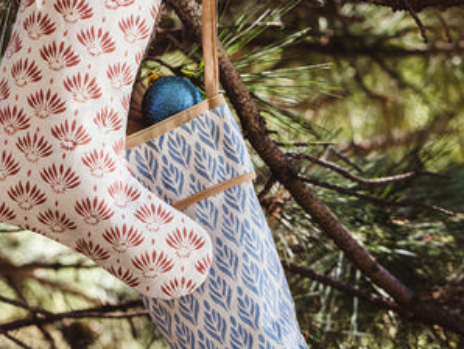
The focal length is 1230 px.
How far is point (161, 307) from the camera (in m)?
1.354
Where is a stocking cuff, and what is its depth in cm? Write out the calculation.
Position in the image: (192, 155)
Opposite edges: (131, 170), (243, 141)
Size in pixels = √((243 - 131)² + (170 - 141)²) = 116 px
Real size ≈ 12.3 cm
Depth = focal length × real size / size in pixels = 1230 × 12.3 / 116 = 130.4 cm
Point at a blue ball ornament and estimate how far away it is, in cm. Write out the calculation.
Position in the image: (168, 98)
Opposite edges: (142, 111), (195, 86)
Size in pixels = √((195 - 142)² + (111 - 86)²) = 59 px
Real size ≈ 6.2 cm
Depth = focal length × real size / size in pixels = 1230 × 6.2 / 59 = 129.3 cm
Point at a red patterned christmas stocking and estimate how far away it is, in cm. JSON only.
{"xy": [92, 69], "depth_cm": 123.3}
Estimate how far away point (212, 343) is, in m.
1.323
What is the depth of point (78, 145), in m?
1.235
